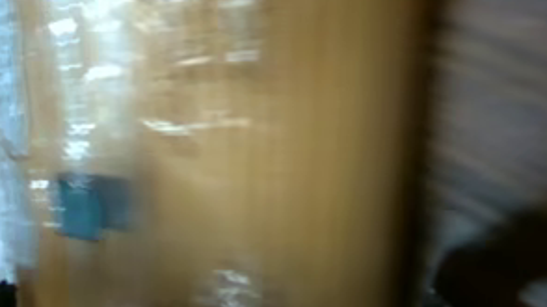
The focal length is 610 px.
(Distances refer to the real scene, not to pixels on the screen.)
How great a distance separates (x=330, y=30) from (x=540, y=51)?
0.033m

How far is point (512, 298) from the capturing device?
9.8cm

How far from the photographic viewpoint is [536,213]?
92 mm

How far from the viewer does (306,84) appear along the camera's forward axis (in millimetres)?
71

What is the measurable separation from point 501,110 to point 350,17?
3.1cm

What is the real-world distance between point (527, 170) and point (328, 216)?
32 millimetres

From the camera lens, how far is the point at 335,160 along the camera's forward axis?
0.249 ft

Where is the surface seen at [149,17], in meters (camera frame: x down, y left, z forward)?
(-0.016, 0.015, 0.070)

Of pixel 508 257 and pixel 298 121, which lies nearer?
pixel 298 121

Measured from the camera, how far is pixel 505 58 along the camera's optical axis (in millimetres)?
86

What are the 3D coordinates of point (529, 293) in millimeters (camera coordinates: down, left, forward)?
(21, -38, 96)

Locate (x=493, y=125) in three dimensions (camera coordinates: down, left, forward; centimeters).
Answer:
(-0.4, -3.1, 9.0)

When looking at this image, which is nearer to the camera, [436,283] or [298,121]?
[298,121]

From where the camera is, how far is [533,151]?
89mm

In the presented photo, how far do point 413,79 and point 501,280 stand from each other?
0.110ft

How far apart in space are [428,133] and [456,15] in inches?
0.73

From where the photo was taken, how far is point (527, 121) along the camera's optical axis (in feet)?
0.289

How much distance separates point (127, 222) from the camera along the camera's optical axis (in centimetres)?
8.1

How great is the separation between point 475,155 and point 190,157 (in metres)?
0.044

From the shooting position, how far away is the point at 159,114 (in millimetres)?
74
